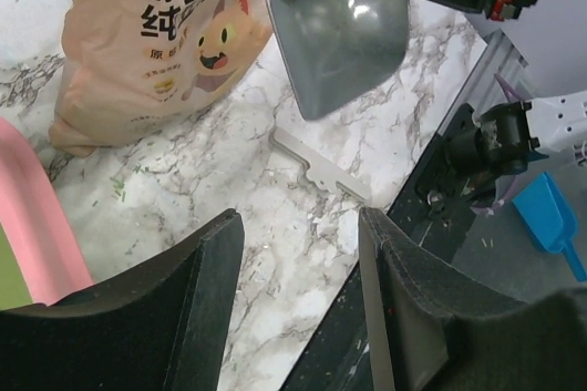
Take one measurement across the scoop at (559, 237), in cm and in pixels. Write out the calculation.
Actual span ≈ 19.2 cm
Opposite edges: (530, 183), (583, 282)
Span in pixels = sqrt((583 - 530)^2 + (282 - 183)^2) = 112 px
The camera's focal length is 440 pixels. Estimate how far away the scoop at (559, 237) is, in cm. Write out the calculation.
Depth = focal length * actual span / span in pixels = 440 * 19.2 / 112 = 75.4 cm
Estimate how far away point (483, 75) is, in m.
0.75
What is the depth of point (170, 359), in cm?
7.3
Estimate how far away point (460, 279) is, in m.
0.09
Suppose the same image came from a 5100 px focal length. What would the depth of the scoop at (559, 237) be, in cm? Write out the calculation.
Depth = focal length * actual span / span in pixels = 5100 * 19.2 / 112 = 874.3 cm
